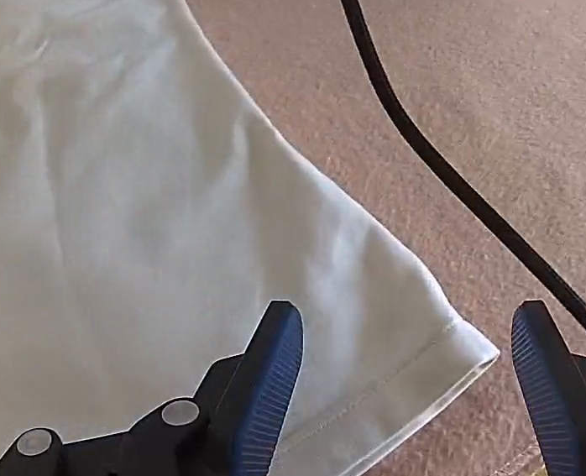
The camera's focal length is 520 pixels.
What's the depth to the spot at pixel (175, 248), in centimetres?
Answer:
17.7
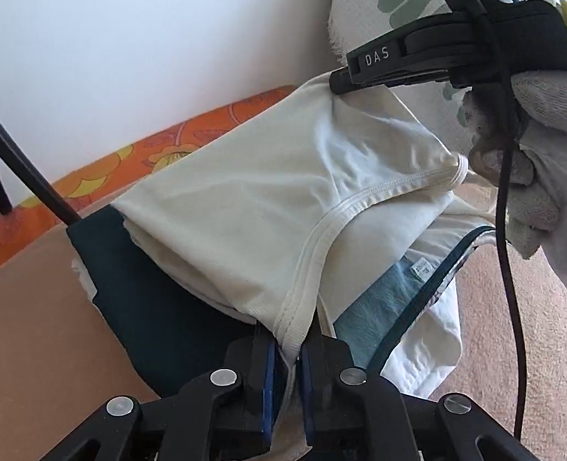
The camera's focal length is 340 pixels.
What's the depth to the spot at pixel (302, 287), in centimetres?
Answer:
12.7
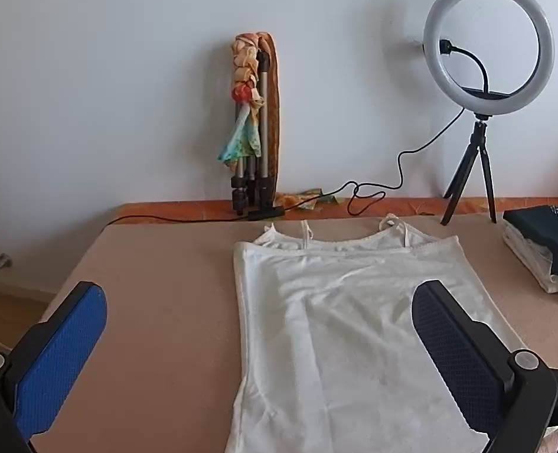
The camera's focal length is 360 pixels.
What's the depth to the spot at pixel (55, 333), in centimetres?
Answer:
7.9
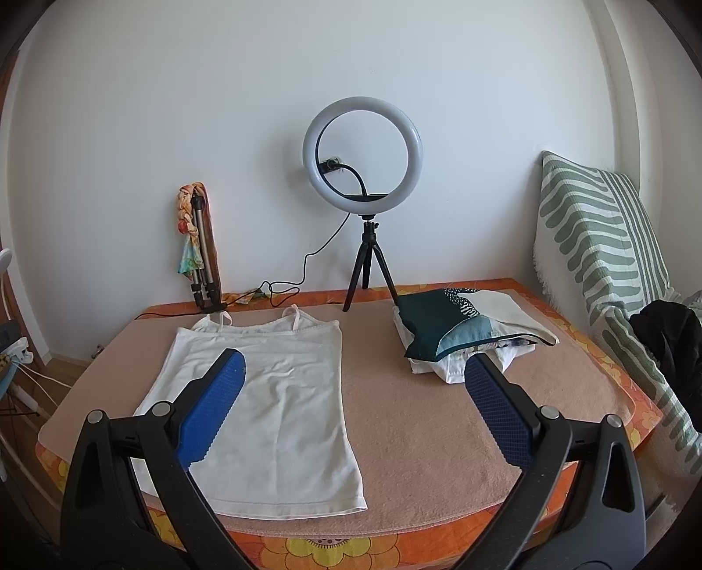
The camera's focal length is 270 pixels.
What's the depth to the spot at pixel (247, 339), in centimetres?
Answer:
51.0
